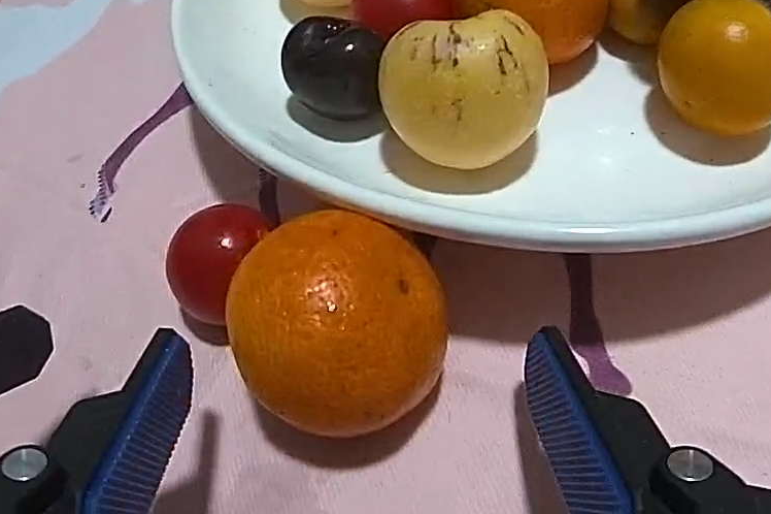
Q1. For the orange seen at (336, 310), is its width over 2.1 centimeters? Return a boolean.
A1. true

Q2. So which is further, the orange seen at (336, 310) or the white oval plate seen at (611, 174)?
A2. The white oval plate is further away.

